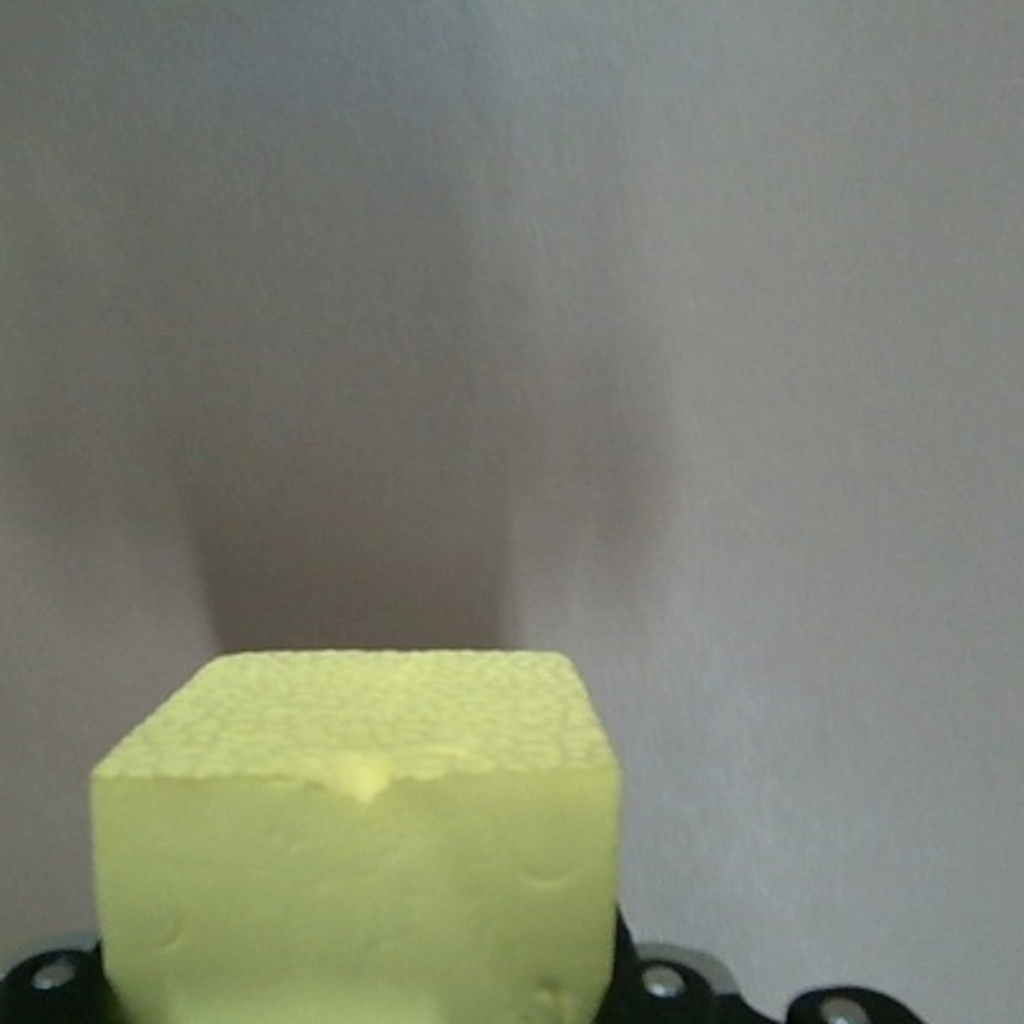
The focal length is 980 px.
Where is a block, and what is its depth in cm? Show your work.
Position in the image: (356, 849)
Edge pixels: (99, 898), (615, 898)
Size in the image = 615 − 99 = 516 px
Actual size ≈ 5.7 cm
Depth = focal length × actual size ÷ size in the image = 980 × 5.7 ÷ 516 = 10.8 cm
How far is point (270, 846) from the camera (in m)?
0.10
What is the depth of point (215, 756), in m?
0.11
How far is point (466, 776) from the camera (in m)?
0.10
